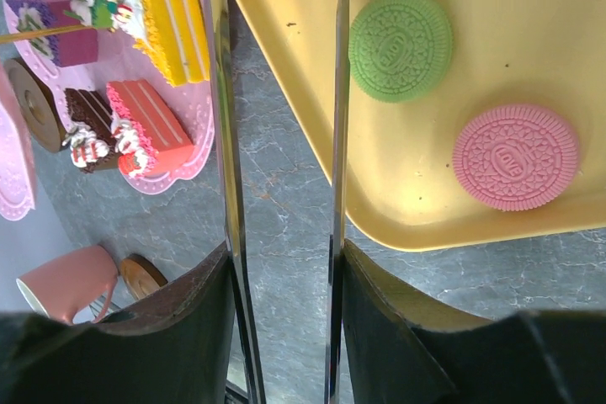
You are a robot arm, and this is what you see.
Q1. Tell me whether the green macaron near column 401, row 29 is left or right of the pink mug in the image.
A1. right

Q2. Should the pink macaron near column 515, row 155 go left or right if it is to be horizontally centred in this photo?
A2. left

Q3. which way does the pink macaron near column 515, row 155 move in the image to get to the pink mug, up or down?
A3. down

Q4. compared to the pink mug, is the green macaron near column 401, row 29 farther from or closer to the camera?
A4. closer

Q5. Assuming the green macaron near column 401, row 29 stays put, should the pink macaron near column 515, row 155 be carried down or up in the picture to reach it?
A5. up

Q6. From where the camera sits, is the pink mug closer or farther than the pink macaron near column 515, row 155?
A6. farther

